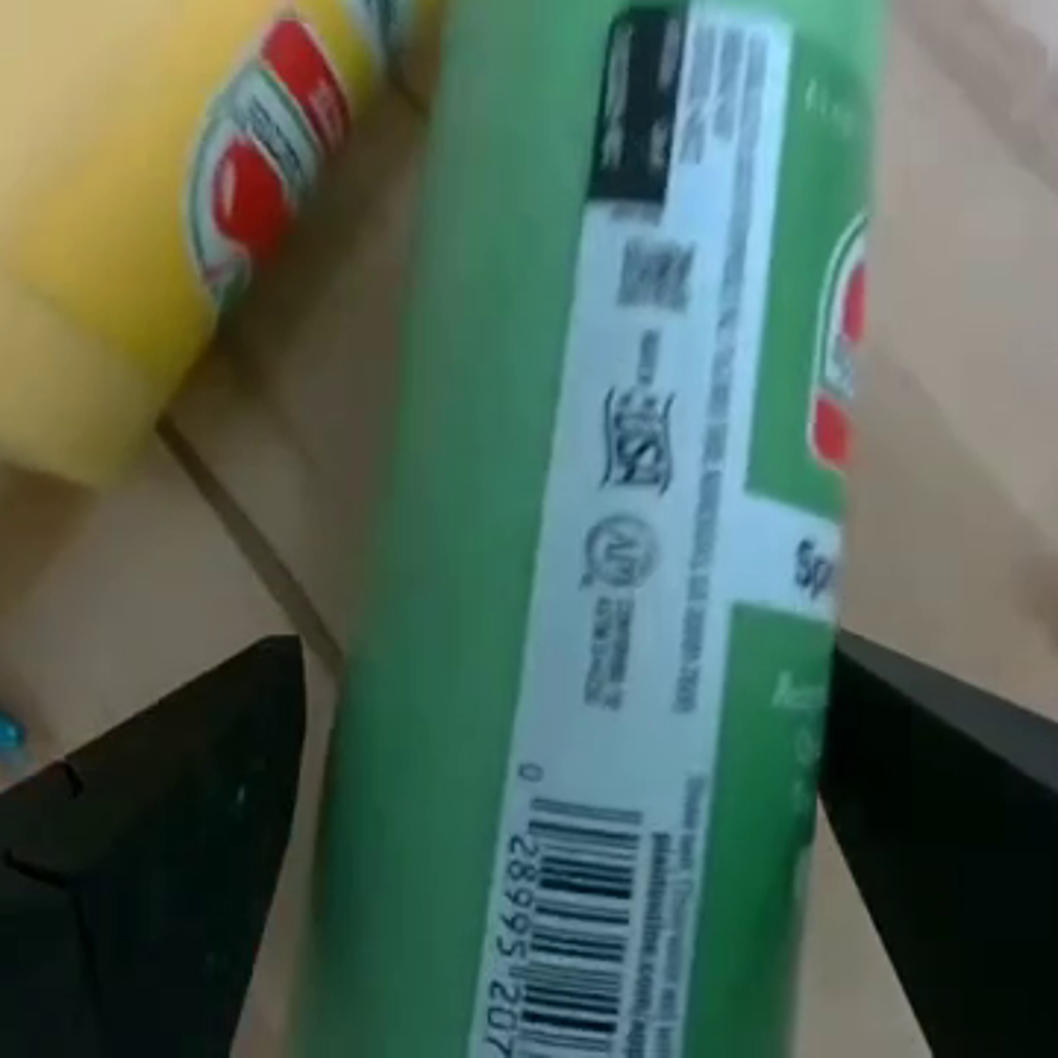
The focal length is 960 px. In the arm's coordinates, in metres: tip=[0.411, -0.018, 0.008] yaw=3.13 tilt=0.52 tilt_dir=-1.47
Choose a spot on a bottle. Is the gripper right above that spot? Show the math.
Bottle: at (577, 750)
Going straight down, the gripper lands at: (576, 683)
Offset right in the image ~ -0.001 m
Offset up in the image ~ -0.006 m
Image right, in the arm's axes = (cos(yaw), sin(yaw)) = (cos(3.13), sin(3.13)) = (-1.000, 0.012)
Image up, in the arm's axes = (-sin(yaw), cos(yaw)) = (-0.012, -1.000)
Move = offset right * image right + offset up * image up = -0.001 * (-1.000, 0.012) + (-0.006) * (-0.012, -1.000) = (0.001, 0.006) m
Goal = tip + move = (0.411, -0.018) + (0.001, 0.006) = (0.412, -0.012) m
Distance to move = sqrt(0.001**2 + 0.006**2) = 0.006 m
Lined up (within 0.02 m)? 0.006 < 0.02, so yes
